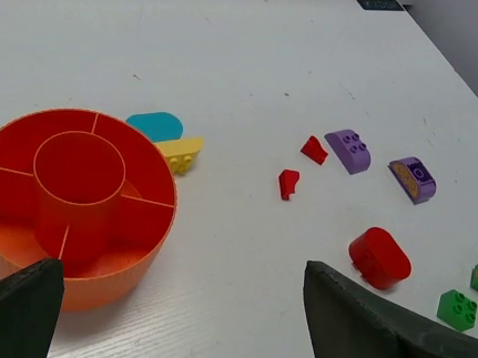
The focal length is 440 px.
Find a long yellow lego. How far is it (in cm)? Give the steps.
Pixel: (179, 153)
Opposite edges: (178, 140), (183, 173)
Apparent size = sqrt((183 - 178)^2 + (173 - 140)^2) = 33 px
Real size: about 3.6 cm
Distance = focal length * real size / apparent size = 440 * 3.6 / 33 = 48.0 cm
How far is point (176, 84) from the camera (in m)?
0.537
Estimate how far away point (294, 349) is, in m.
0.409
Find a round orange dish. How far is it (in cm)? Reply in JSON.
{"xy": [70, 186], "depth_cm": 33.7}
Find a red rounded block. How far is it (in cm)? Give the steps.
Pixel: (384, 265)
Opposite edges: (361, 235), (396, 283)
Apparent size = sqrt((396 - 361)^2 + (283 - 235)^2) = 59 px
Real size: about 6.1 cm
Distance = focal length * real size / apparent size = 440 * 6.1 / 59 = 45.5 cm
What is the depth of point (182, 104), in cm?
52.4
